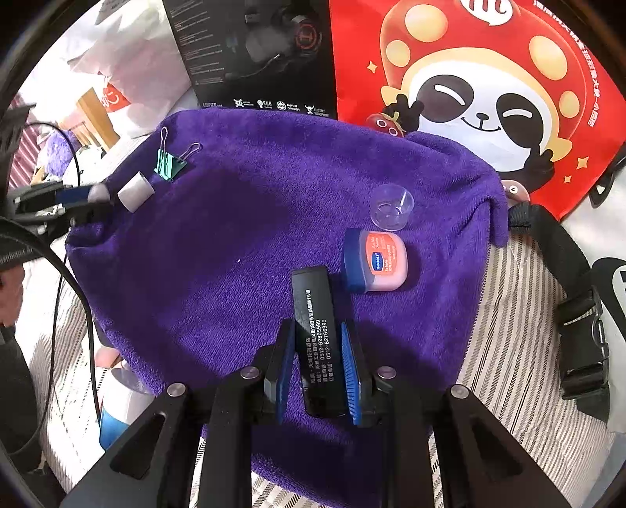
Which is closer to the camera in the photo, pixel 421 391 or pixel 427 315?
pixel 421 391

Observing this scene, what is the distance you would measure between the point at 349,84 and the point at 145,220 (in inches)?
8.34

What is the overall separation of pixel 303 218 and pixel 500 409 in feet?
0.612

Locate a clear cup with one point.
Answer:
(392, 205)

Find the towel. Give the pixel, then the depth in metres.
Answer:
(254, 242), 0.156 metres

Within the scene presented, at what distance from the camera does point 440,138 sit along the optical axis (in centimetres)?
13.5

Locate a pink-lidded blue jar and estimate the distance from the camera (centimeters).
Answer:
[376, 260], 12.2 centimeters

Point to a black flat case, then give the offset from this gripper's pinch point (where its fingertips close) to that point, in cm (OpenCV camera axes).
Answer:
[317, 332], offset (-0.1, -0.3, -1.3)

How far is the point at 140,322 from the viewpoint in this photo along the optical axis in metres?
0.138

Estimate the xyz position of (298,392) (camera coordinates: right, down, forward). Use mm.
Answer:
(-10, 67, 114)

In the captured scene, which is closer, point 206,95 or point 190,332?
point 190,332

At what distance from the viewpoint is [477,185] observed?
12.4 cm

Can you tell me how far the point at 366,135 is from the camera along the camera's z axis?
15.0cm

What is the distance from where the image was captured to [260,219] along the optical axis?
0.163m

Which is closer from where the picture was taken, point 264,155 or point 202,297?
point 202,297

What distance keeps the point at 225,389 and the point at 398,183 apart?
160 mm

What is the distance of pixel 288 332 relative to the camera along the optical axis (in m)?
0.106

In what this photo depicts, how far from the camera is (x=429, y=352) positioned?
0.102 m

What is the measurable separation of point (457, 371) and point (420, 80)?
171 millimetres

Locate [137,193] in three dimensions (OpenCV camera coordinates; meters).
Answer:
(-0.171, -0.068, 0.172)

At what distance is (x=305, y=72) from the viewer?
0.165 m
